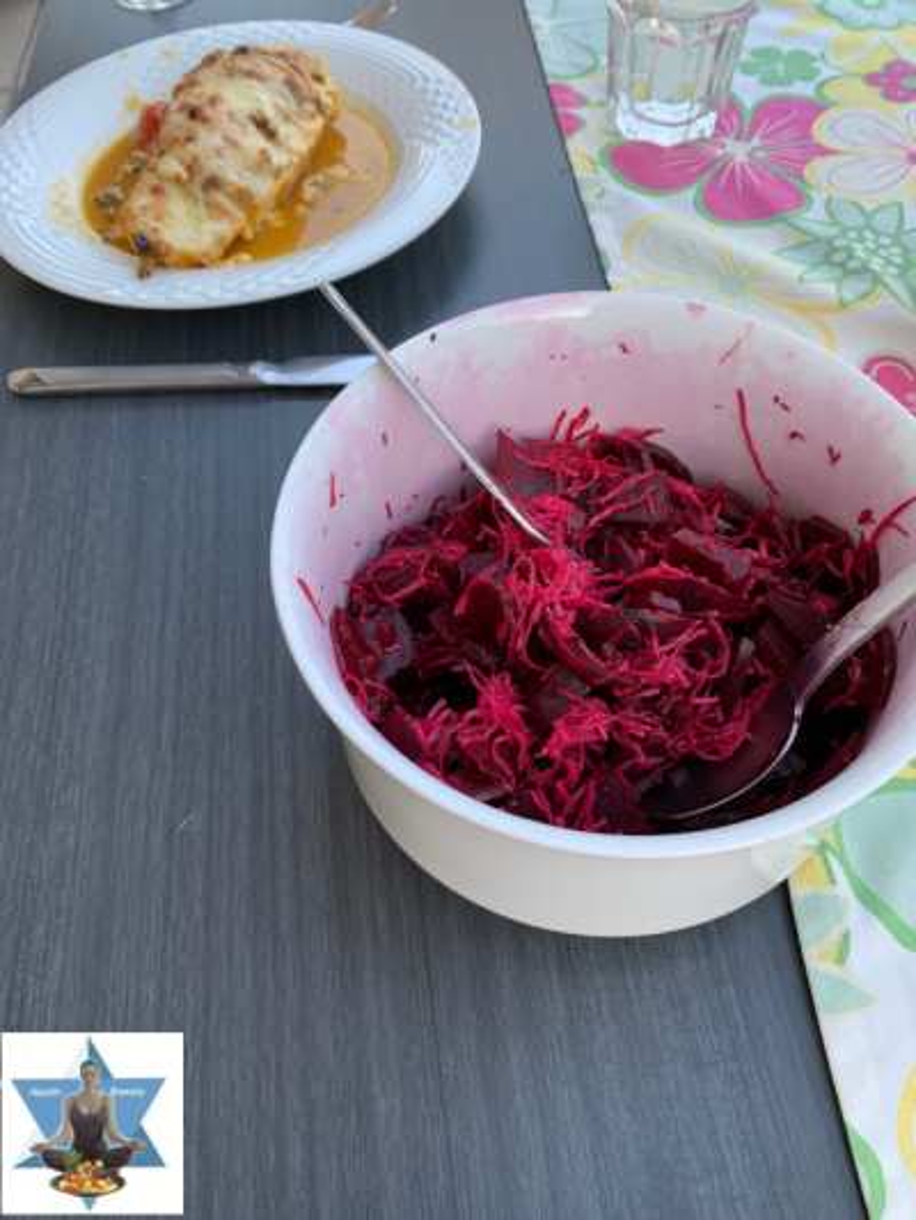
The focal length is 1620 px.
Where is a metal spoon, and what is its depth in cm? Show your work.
Pixel: (431, 413)
Endpoints: (321, 284), (546, 545)
Size in pixels = √((546 - 321)² + (545 - 284)²) = 345 px
Actual size ≈ 12.0 cm
Depth = focal length · actual size / size in pixels = 1620 · 12.0 / 345 = 56.3 cm
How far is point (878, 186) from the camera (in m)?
0.791
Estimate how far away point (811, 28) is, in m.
0.876
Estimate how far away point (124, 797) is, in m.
0.580
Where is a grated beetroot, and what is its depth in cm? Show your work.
Pixel: (607, 630)
Endpoints: (337, 644), (887, 635)
Size in pixels = √((887 - 337)² + (644 - 635)²) = 550 px
Actual size ≈ 18.5 cm
Depth = focal length · actual size / size in pixels = 1620 · 18.5 / 550 = 54.5 cm
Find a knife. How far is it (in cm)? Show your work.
Pixel: (191, 374)
Endpoints: (8, 383), (374, 360)
Size in pixels = √((374 - 8)² + (383 - 360)²) = 367 px
Actual size ≈ 15.9 cm
Depth = focal length · actual size / size in pixels = 1620 · 15.9 / 367 = 70.2 cm
